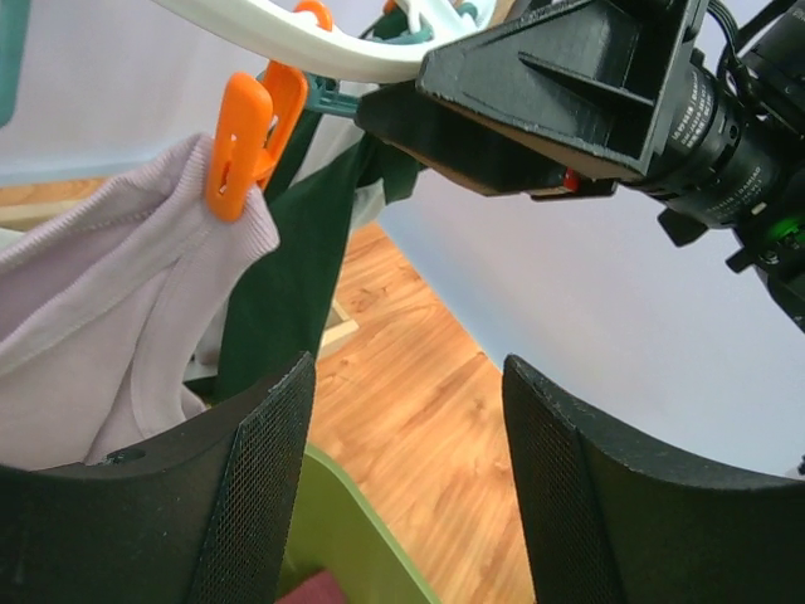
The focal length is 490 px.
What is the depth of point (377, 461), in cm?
56.1
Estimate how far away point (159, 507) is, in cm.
5.8
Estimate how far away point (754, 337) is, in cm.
67.5
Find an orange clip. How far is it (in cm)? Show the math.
Pixel: (247, 147)
Opposite edges: (218, 125), (281, 154)
Apparent size = √((281 - 218)² + (154 - 125)²) = 69 px
Physical size ≈ 2.2 cm
Depth = focal length · physical size / apparent size = 490 · 2.2 / 69 = 15.6 cm
